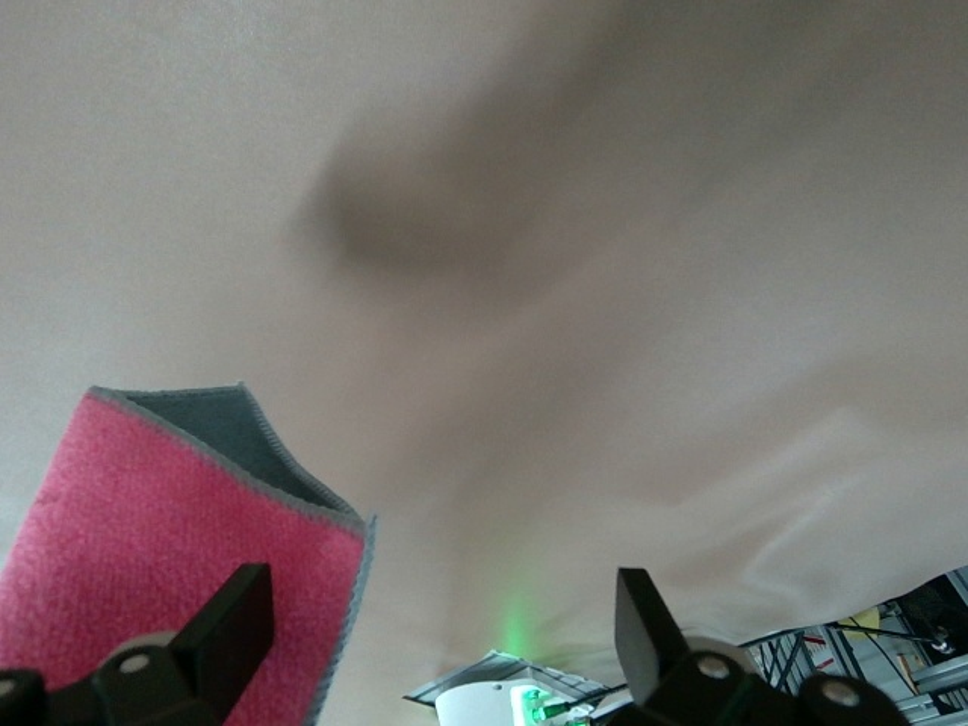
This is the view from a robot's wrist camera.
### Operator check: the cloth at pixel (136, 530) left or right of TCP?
left

